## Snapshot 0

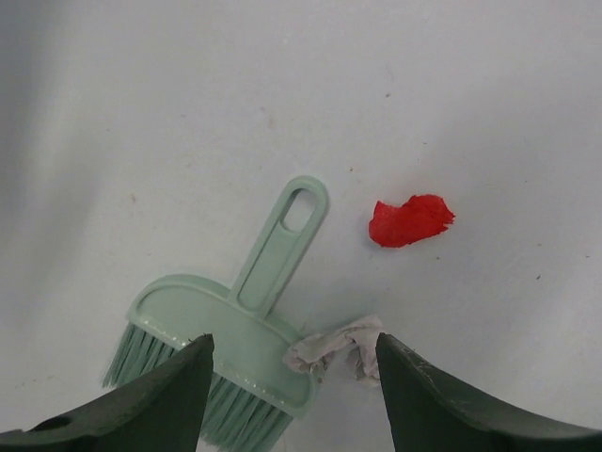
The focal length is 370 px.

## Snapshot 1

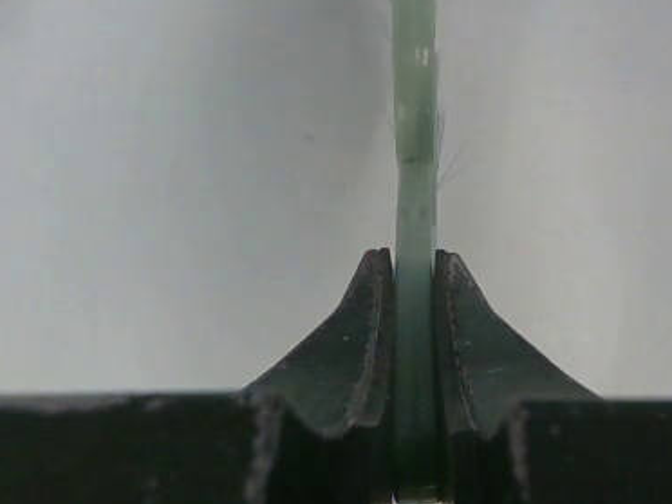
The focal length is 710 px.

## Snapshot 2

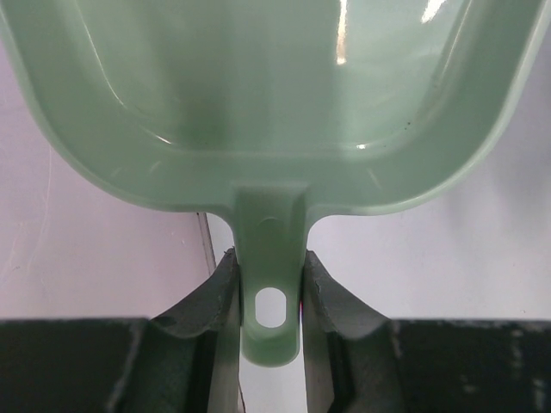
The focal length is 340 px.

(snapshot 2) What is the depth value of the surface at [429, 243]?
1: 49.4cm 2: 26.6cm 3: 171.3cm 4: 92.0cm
2
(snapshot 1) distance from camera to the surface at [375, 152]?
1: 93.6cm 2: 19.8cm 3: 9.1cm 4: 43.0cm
4
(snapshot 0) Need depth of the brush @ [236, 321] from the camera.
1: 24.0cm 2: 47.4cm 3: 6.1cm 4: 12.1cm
1
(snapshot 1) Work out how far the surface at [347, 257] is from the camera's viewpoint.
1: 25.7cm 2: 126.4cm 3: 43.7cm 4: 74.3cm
3
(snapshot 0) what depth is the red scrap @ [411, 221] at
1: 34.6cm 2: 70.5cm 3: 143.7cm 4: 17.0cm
4
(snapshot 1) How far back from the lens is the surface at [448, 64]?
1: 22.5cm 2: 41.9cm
2
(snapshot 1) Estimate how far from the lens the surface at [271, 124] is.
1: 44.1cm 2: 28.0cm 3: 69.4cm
1
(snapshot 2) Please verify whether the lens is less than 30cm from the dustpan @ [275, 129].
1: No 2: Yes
2
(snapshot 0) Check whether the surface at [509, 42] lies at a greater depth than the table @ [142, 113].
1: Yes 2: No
2
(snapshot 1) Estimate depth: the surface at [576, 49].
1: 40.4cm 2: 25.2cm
1
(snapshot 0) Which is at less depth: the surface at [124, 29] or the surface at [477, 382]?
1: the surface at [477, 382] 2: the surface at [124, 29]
2
